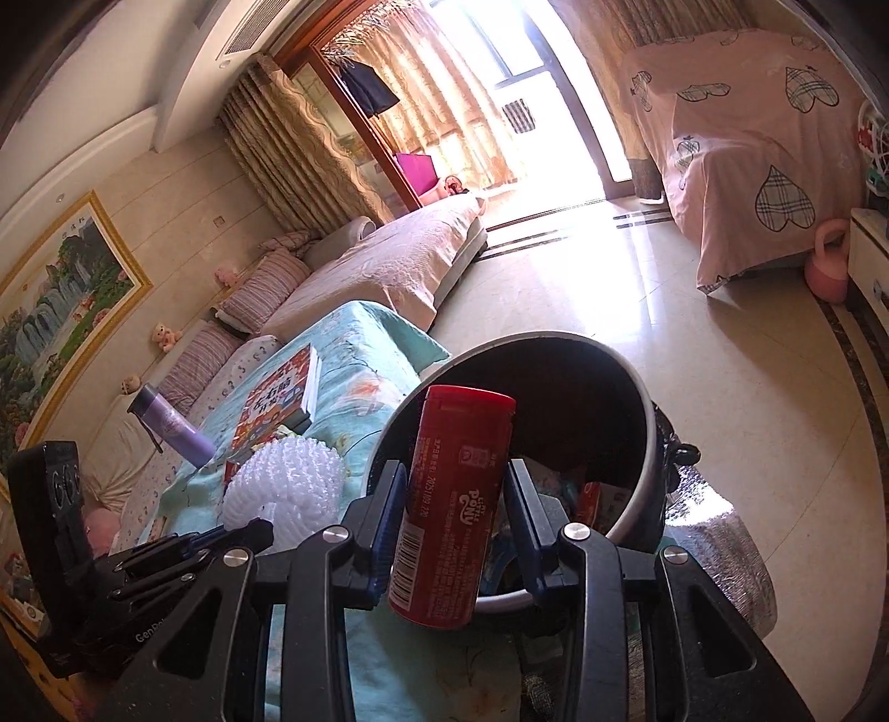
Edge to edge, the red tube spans 2.9 cm.
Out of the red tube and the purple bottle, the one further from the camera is the purple bottle.
